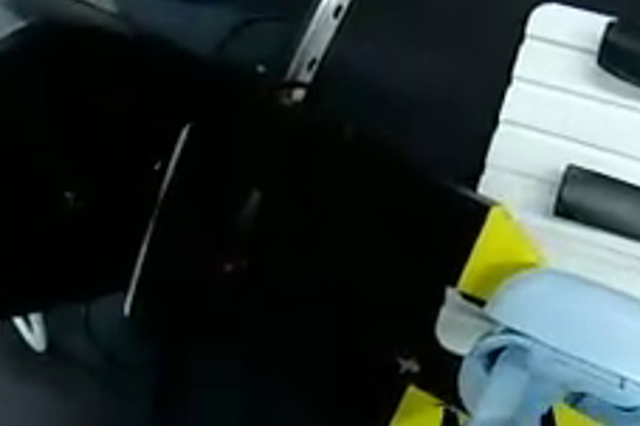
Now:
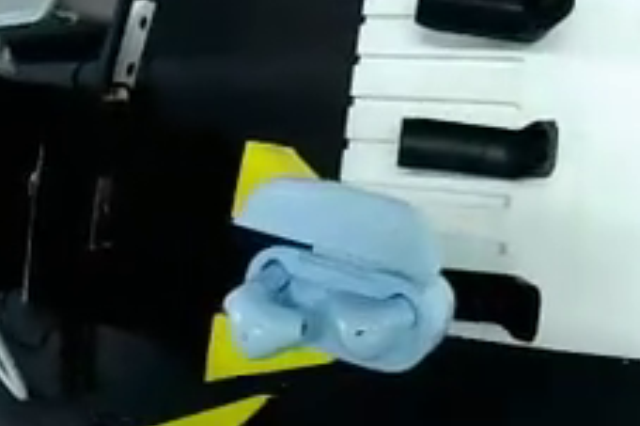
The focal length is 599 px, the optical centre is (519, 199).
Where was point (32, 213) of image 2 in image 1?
[156, 208]
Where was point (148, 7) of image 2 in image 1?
out of view
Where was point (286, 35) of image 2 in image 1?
[426, 32]
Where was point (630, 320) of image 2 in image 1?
out of view
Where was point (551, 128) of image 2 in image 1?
out of view
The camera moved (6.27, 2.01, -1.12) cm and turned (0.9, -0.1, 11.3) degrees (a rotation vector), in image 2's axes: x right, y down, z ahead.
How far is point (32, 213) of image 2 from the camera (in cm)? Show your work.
Match in image 1: (156, 208)
Lens distortion: too large to triangulate
Depth ~ 13.9 cm
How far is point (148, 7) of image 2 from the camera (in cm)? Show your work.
Match in image 1: out of view, so can't triangulate
Depth ~ 15.3 cm
